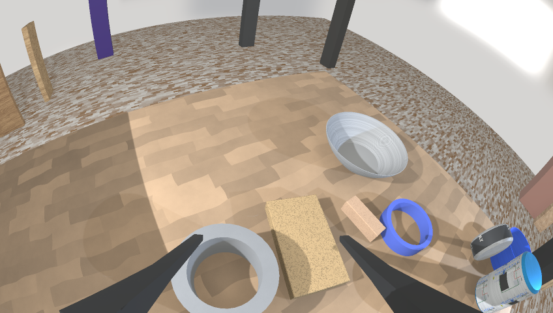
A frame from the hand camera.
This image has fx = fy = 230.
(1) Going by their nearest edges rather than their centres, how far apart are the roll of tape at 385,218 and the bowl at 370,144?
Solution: around 0.038 m
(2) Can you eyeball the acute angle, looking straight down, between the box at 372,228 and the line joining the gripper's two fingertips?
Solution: around 56 deg
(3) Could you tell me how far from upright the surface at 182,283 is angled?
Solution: around 90 deg
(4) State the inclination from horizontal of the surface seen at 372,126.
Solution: around 56 deg
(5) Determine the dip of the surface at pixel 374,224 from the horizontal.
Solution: around 0 deg
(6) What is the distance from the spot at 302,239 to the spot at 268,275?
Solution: around 0.076 m
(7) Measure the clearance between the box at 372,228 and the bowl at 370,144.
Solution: around 0.036 m
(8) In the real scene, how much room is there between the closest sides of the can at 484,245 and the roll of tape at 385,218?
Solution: around 0.101 m
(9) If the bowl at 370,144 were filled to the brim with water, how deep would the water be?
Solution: around 0.048 m
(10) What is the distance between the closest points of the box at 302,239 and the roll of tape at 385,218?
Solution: around 0.088 m
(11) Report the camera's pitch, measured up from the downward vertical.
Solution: around 44 deg
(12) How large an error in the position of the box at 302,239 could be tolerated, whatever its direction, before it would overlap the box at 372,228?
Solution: around 0.040 m
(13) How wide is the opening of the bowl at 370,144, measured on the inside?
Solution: around 0.159 m
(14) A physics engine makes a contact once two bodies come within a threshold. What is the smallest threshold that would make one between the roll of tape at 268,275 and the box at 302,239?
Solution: around 0.014 m
